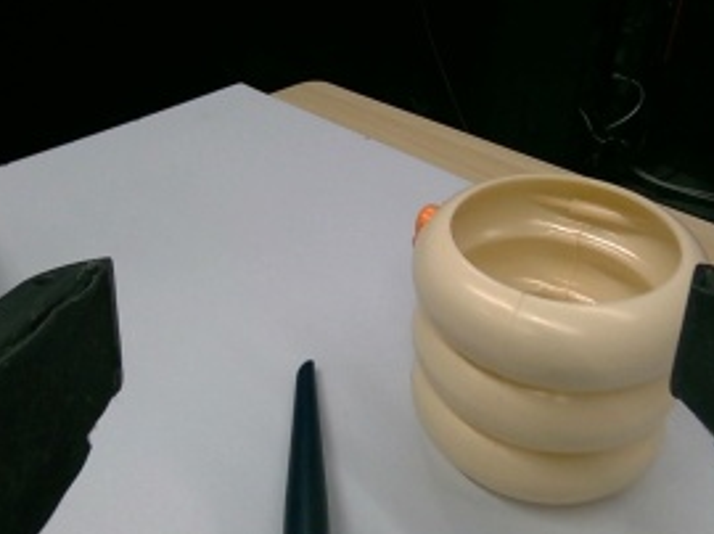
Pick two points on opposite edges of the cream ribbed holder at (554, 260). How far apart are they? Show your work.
True size ≈ 12.9 cm
Edge pixels: (506, 496), (573, 175)
Size in pixels = √((573 − 506)² + (496 − 175)²) = 328 px
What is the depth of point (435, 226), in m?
0.212
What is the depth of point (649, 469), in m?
0.227
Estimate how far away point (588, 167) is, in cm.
148.4
